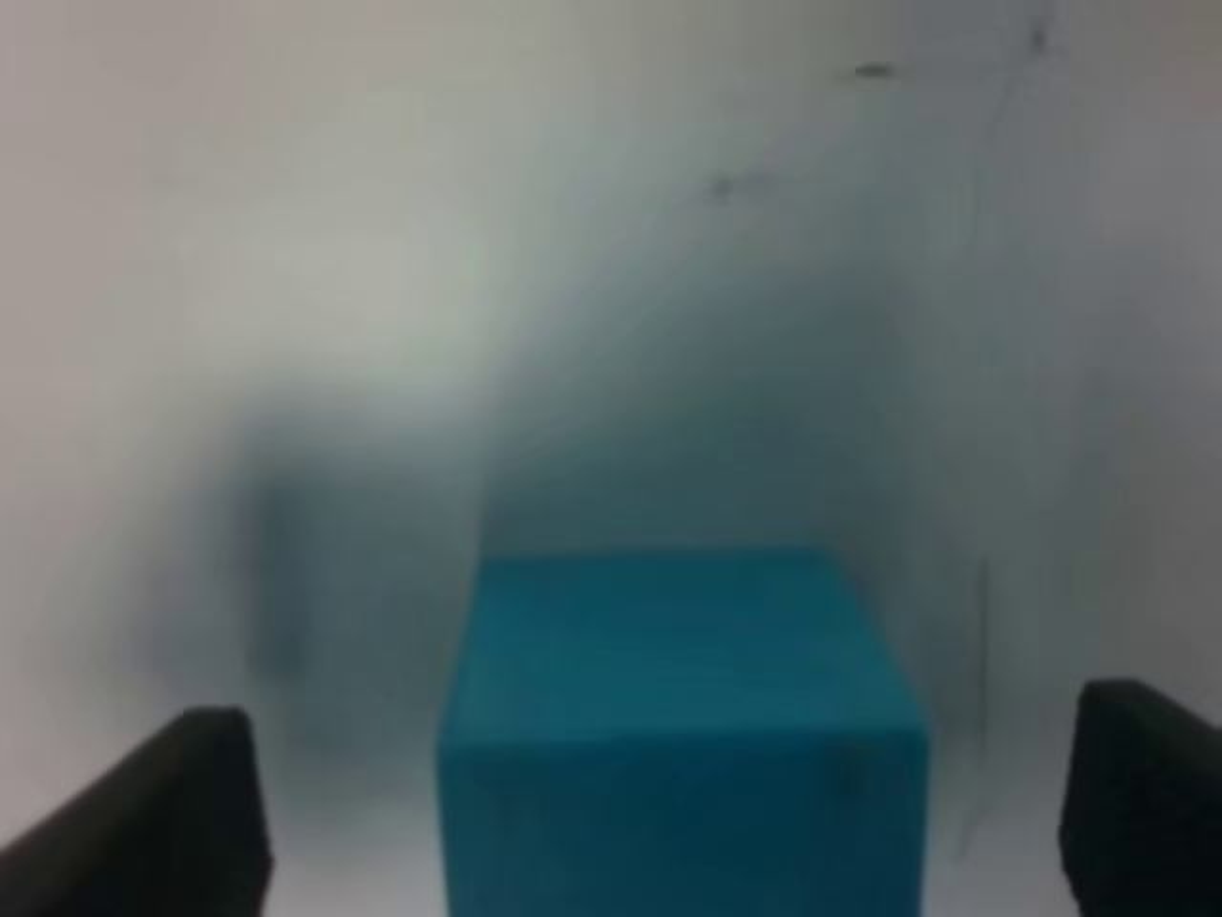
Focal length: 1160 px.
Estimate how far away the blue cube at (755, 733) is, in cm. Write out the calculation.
Actual size ≈ 3.9 cm
Edge pixels: (442, 733), (925, 733)
Size in the image = 925 − 442 = 483 px
Distance from the camera = focal length × actual size ÷ size in the image = 1160 × 3.9 ÷ 483 = 9.4 cm
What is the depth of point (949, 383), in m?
0.126
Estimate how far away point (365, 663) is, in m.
0.132
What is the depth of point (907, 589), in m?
0.131
